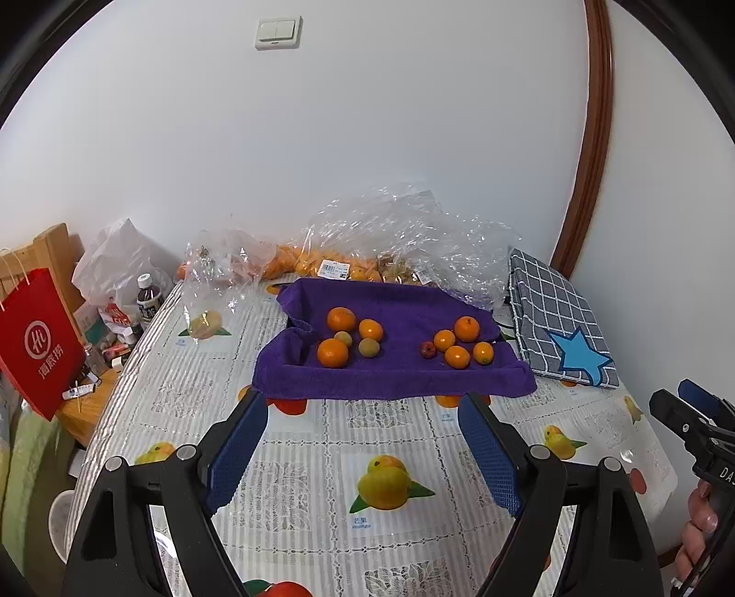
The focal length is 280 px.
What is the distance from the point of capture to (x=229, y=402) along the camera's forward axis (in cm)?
30.1

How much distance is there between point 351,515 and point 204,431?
0.598 ft

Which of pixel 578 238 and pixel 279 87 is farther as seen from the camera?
pixel 578 238

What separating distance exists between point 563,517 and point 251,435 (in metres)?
0.350

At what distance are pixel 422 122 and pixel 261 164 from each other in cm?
34.9

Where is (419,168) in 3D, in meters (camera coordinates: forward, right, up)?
(0.543, 0.122, 0.325)

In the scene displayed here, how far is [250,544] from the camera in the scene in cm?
17.7

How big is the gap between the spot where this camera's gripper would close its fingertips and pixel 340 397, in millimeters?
212

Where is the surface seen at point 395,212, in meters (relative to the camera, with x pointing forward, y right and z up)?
(0.554, 0.067, 0.220)

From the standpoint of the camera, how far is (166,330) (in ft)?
1.236

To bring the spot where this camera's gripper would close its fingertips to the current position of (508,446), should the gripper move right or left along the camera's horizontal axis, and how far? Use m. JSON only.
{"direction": "right", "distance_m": 0.047}

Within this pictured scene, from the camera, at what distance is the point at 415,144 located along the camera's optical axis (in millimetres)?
510

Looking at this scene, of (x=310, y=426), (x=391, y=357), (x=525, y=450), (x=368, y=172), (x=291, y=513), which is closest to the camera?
(x=525, y=450)

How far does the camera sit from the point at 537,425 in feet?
1.043

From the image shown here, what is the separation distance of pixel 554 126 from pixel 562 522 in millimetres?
815

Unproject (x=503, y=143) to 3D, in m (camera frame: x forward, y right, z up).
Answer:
(0.507, 0.329, 0.410)

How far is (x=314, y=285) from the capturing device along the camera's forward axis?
18.61 inches

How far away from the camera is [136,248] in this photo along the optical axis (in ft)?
1.417

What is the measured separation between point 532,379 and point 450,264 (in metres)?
0.268

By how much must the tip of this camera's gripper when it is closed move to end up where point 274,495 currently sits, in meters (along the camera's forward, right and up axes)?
(0.092, -0.085, -0.134)

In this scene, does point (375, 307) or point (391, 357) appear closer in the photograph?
point (391, 357)

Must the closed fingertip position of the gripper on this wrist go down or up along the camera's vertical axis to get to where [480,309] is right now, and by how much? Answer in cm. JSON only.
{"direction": "up", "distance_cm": 5.1}

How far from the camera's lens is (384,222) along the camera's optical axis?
557 millimetres

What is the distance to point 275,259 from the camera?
53.4 centimetres

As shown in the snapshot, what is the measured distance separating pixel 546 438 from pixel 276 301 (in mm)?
479

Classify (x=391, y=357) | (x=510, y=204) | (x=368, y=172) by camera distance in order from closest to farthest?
(x=391, y=357) → (x=368, y=172) → (x=510, y=204)

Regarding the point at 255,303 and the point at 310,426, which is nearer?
the point at 310,426
